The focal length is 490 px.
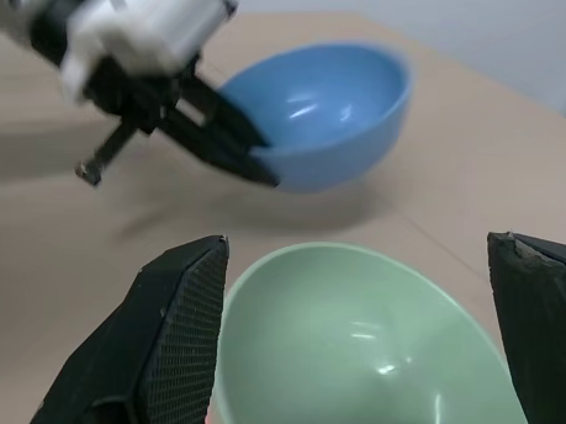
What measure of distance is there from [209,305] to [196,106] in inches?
8.45

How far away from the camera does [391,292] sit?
9.21 inches

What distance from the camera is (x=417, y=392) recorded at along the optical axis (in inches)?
8.80

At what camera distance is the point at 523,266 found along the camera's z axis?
3.22 inches

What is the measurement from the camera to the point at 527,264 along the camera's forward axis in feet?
0.263

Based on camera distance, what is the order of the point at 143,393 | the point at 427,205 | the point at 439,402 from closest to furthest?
the point at 143,393 → the point at 439,402 → the point at 427,205

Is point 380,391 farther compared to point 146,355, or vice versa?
point 380,391

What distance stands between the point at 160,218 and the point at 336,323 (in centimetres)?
14.2

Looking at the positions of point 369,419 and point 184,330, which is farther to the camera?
point 369,419

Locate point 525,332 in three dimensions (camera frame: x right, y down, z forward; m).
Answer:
(0.042, 0.021, 0.081)

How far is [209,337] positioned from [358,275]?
0.153 metres

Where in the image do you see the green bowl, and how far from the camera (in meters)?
(356, 370), 0.232 meters

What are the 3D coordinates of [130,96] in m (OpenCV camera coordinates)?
(-0.077, -0.058, 0.248)

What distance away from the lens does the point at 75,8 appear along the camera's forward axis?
0.746ft

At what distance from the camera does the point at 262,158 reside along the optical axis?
0.920 ft

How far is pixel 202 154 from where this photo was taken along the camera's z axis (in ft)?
0.909

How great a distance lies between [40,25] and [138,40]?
6.7 centimetres

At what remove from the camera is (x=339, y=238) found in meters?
0.332

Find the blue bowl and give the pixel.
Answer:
(319, 117)
